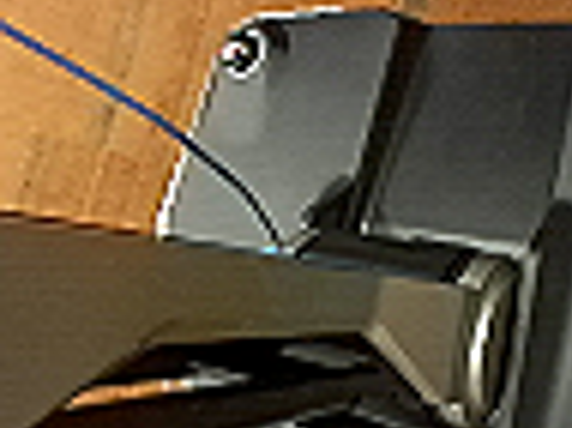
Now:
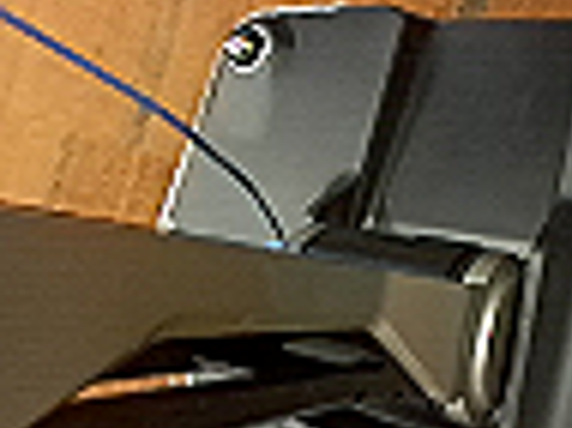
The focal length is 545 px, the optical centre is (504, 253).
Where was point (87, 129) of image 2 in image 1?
[56, 129]
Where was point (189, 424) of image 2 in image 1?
on the gripper
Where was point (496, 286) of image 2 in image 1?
moved
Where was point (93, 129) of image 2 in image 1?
[62, 129]
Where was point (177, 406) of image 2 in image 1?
on the gripper
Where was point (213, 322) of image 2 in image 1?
on the gripper
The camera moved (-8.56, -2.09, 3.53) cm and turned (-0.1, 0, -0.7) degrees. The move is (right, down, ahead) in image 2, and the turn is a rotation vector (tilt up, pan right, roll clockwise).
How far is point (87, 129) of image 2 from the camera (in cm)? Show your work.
In image 1: (56, 129)
Lens distortion: small
Without the rotation = (56, 129) rotated by (0.1, 0, 0.7) degrees = (57, 123)
Parallax in x = 57 − 87 = -30 px
Pixels from centre = 57 − 504 = -447 px
Depth = (focal length × move right − pixels from centre × move ahead) ÷ parallax = (545 × (-8.56) − (-447) × 3.53) ÷ (-30) = (-4665.2 − (-1577.91)) ÷ (-30) = -3087.29 ÷ (-30) = 102.9 cm
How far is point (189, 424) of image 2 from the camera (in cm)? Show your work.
In image 1: it moves with the camera, so can't triangulate
Estimated depth ≈ 18.7 cm
